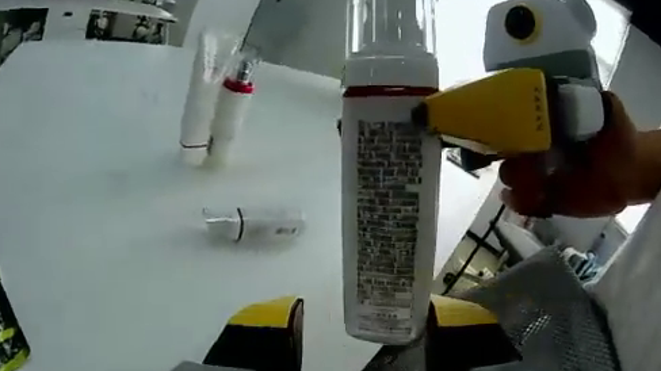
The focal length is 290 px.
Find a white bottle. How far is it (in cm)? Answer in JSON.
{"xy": [392, 163], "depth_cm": 7.4}
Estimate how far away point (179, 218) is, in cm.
26.5
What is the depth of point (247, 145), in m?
0.480
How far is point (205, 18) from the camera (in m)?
2.121
